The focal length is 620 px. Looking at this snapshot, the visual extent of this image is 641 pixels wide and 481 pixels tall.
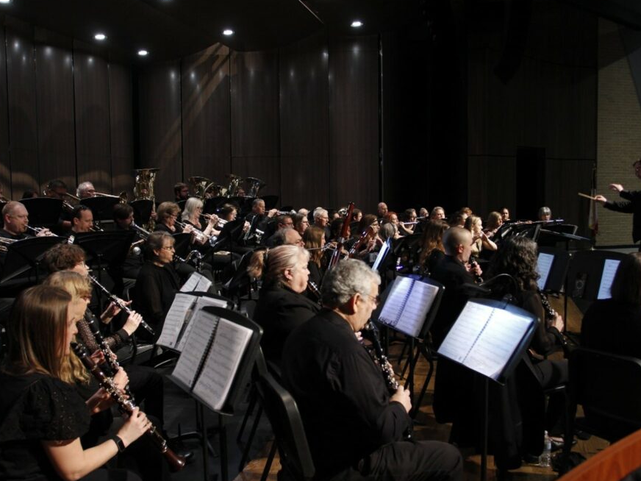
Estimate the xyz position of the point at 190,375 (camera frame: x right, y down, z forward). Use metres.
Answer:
(-0.53, 0.55, 2.51)

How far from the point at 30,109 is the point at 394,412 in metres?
10.9

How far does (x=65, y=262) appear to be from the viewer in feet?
13.0

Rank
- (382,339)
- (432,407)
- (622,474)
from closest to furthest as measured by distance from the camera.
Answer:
(622,474) → (432,407) → (382,339)

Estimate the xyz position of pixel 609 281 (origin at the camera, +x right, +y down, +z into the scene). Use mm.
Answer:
(2250, 318, 4779)

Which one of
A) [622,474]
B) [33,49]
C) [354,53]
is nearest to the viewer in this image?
[622,474]

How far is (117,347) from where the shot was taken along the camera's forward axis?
3743 millimetres

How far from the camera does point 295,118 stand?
45.0 feet

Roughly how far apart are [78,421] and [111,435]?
3.14 ft

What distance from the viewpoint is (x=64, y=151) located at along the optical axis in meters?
12.0

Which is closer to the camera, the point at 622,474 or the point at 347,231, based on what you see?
the point at 622,474

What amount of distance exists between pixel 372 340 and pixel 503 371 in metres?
0.61

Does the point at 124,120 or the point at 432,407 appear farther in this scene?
the point at 124,120

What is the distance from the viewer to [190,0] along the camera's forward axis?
10006mm

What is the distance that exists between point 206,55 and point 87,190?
6266mm

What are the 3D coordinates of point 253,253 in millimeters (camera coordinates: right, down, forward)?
(-487, 93, 4485)

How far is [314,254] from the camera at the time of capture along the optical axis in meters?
5.47

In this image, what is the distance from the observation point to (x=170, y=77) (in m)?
14.0

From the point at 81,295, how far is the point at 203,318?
0.73 m

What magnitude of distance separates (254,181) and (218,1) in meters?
3.69

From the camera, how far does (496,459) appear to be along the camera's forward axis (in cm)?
318

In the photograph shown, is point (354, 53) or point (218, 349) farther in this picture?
point (354, 53)

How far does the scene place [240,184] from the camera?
13332mm
